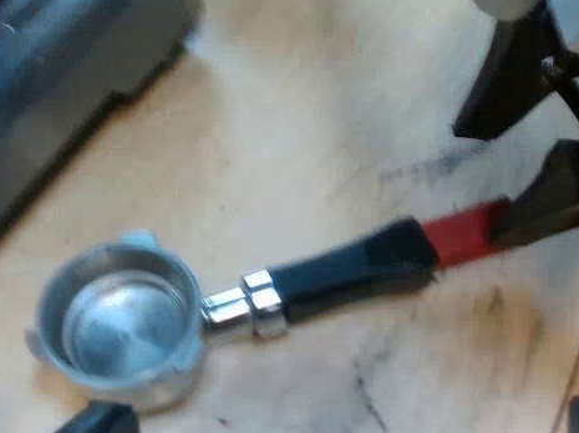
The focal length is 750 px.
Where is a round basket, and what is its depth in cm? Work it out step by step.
Position in the image: (120, 329)
Edge pixels: (81, 386), (179, 258)
Span in the image = √((179 − 81)² + (386 − 258)²) = 161 px
Actual span ≈ 5.8 cm
Distance from the camera = focal length × actual span / span in the image = 750 × 5.8 / 161 = 27.0 cm
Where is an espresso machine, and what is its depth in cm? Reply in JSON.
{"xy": [20, 81], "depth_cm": 30.7}
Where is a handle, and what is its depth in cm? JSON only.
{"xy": [344, 268], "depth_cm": 31.2}
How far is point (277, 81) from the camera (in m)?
0.398
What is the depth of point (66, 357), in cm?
27.9
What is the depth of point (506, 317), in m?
0.341
